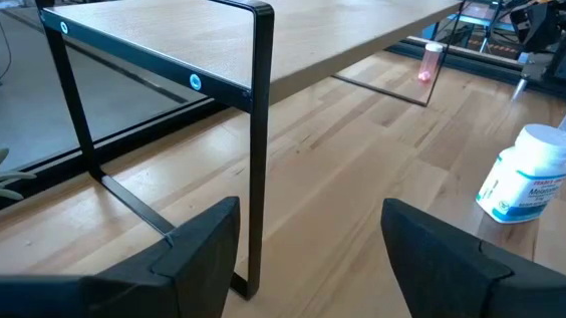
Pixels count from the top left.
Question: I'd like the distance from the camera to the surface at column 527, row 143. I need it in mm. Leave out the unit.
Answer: 255

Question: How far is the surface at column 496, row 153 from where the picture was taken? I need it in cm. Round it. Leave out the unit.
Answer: 38

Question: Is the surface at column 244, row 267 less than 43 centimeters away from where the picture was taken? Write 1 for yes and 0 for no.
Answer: 1

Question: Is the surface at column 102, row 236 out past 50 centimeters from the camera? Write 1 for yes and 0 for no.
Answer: 0

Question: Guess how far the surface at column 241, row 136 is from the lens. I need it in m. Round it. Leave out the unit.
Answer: 0.38

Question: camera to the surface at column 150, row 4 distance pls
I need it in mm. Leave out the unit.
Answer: 258

